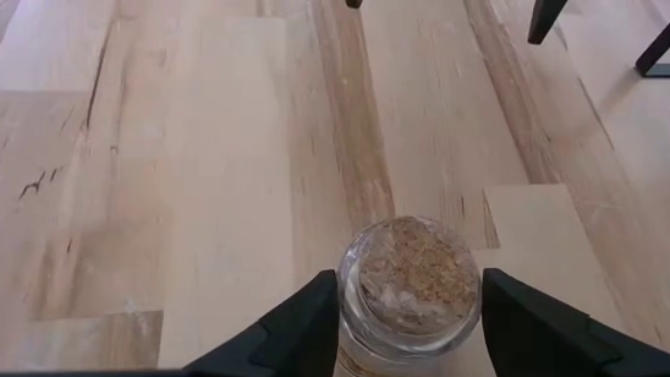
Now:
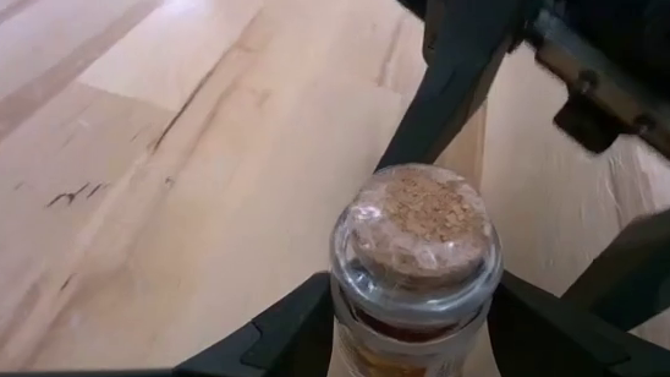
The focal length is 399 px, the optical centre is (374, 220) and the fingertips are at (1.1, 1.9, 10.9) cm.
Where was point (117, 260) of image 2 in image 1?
[101, 217]
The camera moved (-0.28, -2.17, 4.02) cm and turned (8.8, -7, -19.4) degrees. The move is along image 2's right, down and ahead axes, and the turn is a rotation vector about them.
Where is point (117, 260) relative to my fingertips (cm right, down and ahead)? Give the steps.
In image 1: (101, 217)
Lens distortion: small
Without the rotation = (101, 217) rotated by (-8.8, 7, 19.4) degrees = (173, 199)
Parallax in y = 199 - 260 = -61 px
Pixels from centre = 199 - 220 = -21 px
Depth = (focal length * move down - pixels from centre * move ahead) / parallax = (399 * (-2.17) - (-21) * 4.02) / (-61) = (-865.83 - (-84.42)) / (-61) = -781.41 / (-61) = 12.8 cm
Right of the camera = (x - centre x) * depth / focal length = (117 - 374) * 12.8 / 399 = -8.2 cm
Down from the camera = (y - centre y) * depth / focal length = (260 - 220) * 12.8 / 399 = 1.3 cm
From the fingertips = (right, down, depth) - fingertips = (-8.2, 1.3, 12.8) - (1.1, 1.9, 10.9) = (-9.3, -0.6, 1.9) cm
Would the fingertips close on that exact spot? no
